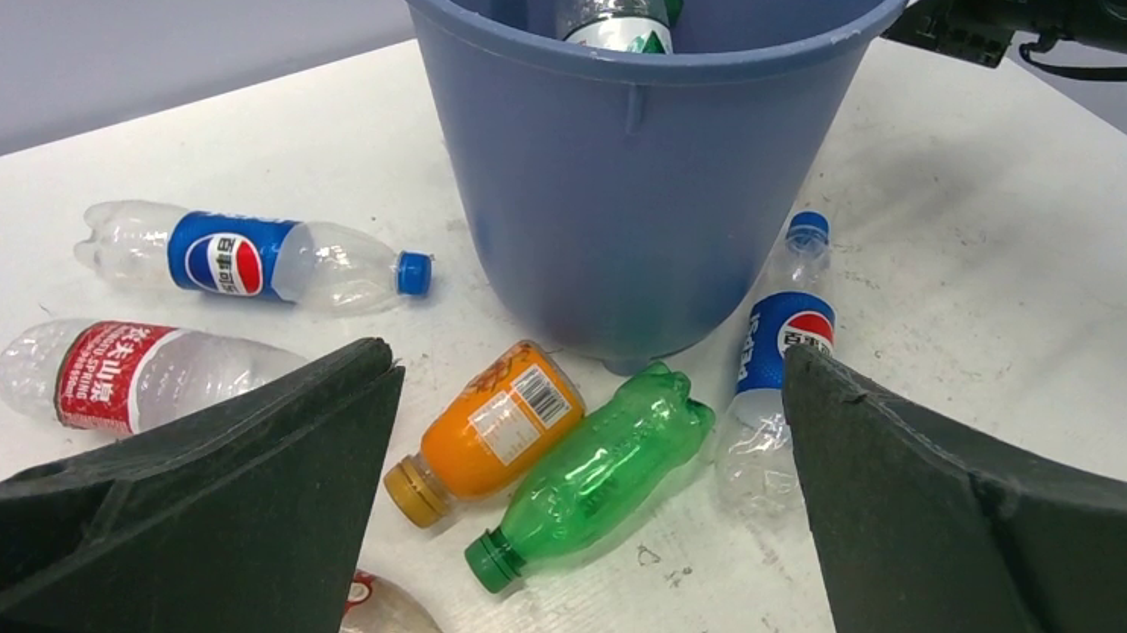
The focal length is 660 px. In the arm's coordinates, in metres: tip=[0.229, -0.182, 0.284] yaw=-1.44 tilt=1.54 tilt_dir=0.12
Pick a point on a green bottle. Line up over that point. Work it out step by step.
Green bottle: at (599, 469)
Going straight down, the gripper lands at: (571, 608)
Gap right in the picture ≈ 0.012 m
Gap up in the picture ≈ 0.062 m
Picture right, in the arm's axes = (cos(yaw), sin(yaw)) = (cos(-1.44), sin(-1.44)) = (0.130, -0.991)
Picture up, in the arm's axes = (-sin(yaw), cos(yaw)) = (0.991, 0.130)
Move = gap right × picture right + gap up × picture up = 0.012 × (0.130, -0.991) + 0.062 × (0.991, 0.130) = (0.063, -0.004) m
New position = tip + move = (0.229, -0.182) + (0.063, -0.004) = (0.292, -0.186) m
Length of the move = √(0.063² + (-0.004)²) = 0.063 m
Lined up already (within 0.02 m)? 0.063 ≥ 0.02, so no
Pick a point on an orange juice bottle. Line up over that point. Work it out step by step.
Orange juice bottle: at (486, 431)
Going straight down, the gripper lands at: (571, 608)
Gap right in the picture ≈ -0.051 m
Gap up in the picture ≈ 0.079 m
Picture right, in the arm's axes = (cos(yaw), sin(yaw)) = (cos(-1.44), sin(-1.44)) = (0.130, -0.991)
Picture up, in the arm's axes = (-sin(yaw), cos(yaw)) = (0.991, 0.130)
Move = gap right × picture right + gap up × picture up = -0.051 × (0.130, -0.991) + 0.079 × (0.991, 0.130) = (0.072, 0.061) m
New position = tip + move = (0.229, -0.182) + (0.072, 0.061) = (0.301, -0.121) m
Length of the move = √(0.072² + 0.061²) = 0.094 m
Lined up already (within 0.02 m)? 0.094 ≥ 0.02, so no
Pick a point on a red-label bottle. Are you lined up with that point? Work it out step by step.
Red-label bottle: at (120, 371)
Going straight down, the gripper lands at: (571, 608)
Gap right in the picture ≈ -0.274 m
Gap up in the picture ≈ 0.113 m
Picture right, in the arm's axes = (cos(yaw), sin(yaw)) = (cos(-1.44), sin(-1.44)) = (0.130, -0.991)
Picture up, in the arm's axes = (-sin(yaw), cos(yaw)) = (0.991, 0.130)
Move = gap right × picture right + gap up × picture up = -0.274 × (0.130, -0.991) + 0.113 × (0.991, 0.130) = (0.076, 0.286) m
New position = tip + move = (0.229, -0.182) + (0.076, 0.286) = (0.305, 0.104) m
Length of the move = √(0.076² + 0.286²) = 0.296 m
Lined up (within 0.02 m)? 0.296 ≥ 0.02, so no
